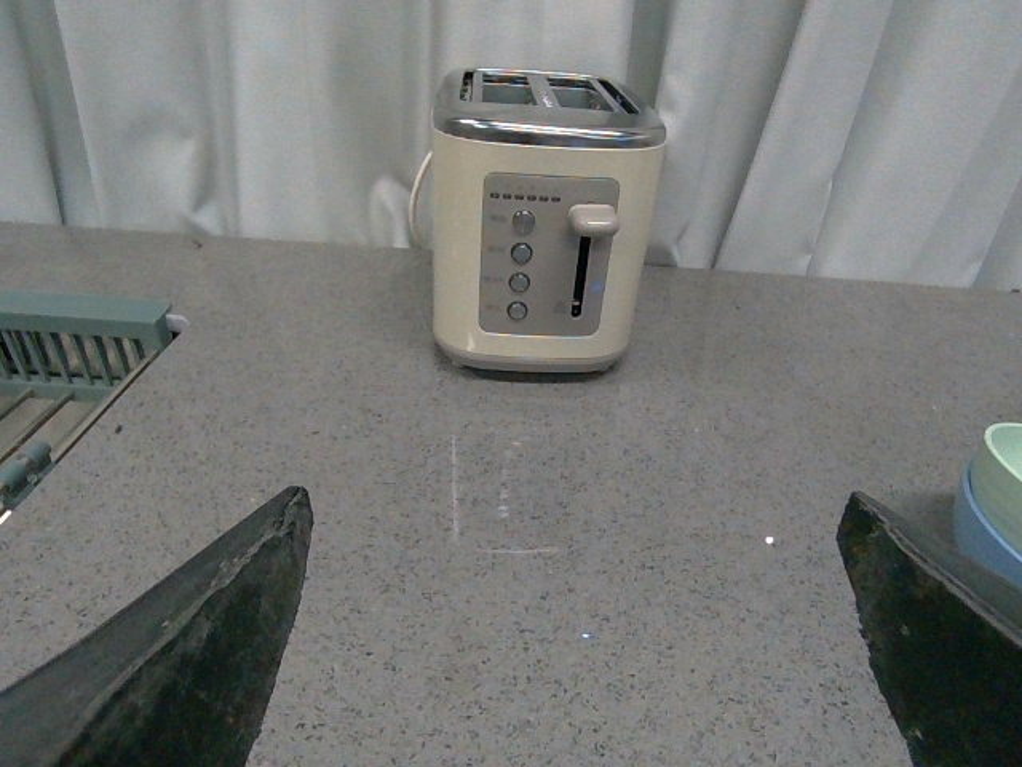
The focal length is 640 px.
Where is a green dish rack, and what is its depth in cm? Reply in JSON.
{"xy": [72, 350], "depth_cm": 56.5}
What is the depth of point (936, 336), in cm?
60.3
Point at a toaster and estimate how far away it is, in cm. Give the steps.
Position in the image: (548, 158)
Endpoints: (434, 217), (649, 225)
Size in the image = sqrt((649 - 434)^2 + (225 - 217)^2) = 215 px
True size ≈ 14.4 cm
Distance = focal length * true size / size in the image = 640 * 14.4 / 215 = 42.9 cm
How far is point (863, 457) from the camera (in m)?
0.43
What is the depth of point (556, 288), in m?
0.44
